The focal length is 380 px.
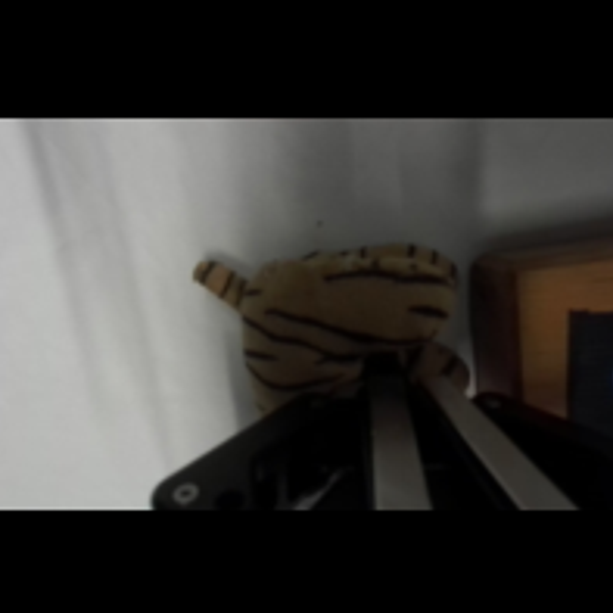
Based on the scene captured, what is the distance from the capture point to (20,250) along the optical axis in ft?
0.568

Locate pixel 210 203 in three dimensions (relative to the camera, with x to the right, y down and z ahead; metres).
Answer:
(-0.042, -0.045, 0.165)

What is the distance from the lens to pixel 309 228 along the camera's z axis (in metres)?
0.165

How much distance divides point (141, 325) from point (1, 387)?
0.083 metres

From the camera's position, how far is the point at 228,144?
0.160m

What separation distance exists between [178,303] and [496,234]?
143 mm

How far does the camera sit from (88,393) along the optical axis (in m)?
0.185

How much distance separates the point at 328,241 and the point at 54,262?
0.415 feet

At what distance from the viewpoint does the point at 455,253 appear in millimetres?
164

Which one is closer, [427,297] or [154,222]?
[427,297]

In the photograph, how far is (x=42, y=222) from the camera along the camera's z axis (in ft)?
0.559

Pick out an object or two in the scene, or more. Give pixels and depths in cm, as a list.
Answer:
- white table (94, 309): 17.7 cm
- block (552, 340): 13.3 cm
- tiger (343, 315): 13.5 cm

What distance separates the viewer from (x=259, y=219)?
0.542ft

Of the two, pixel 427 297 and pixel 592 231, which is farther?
pixel 592 231

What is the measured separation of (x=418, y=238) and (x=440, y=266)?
20 mm

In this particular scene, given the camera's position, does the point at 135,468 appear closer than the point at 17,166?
No

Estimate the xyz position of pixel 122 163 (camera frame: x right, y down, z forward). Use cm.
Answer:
(-7.9, -6.2, 16.4)

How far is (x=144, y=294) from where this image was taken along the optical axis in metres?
0.174
